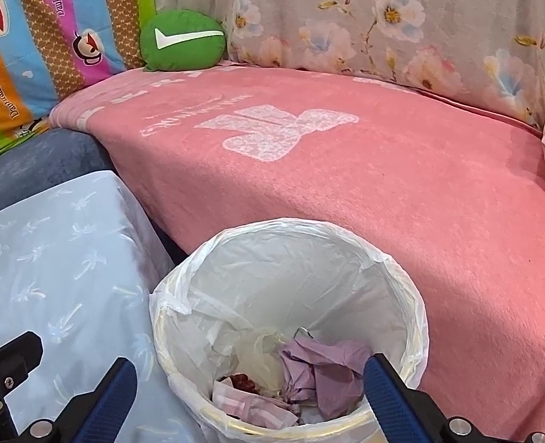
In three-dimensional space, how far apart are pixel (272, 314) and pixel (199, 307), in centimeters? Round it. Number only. 14
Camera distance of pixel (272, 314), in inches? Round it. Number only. 17
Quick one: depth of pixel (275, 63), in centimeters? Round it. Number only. 112
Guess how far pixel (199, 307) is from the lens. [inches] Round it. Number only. 13
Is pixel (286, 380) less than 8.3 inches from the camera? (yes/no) no
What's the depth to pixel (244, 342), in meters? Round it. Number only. 0.41
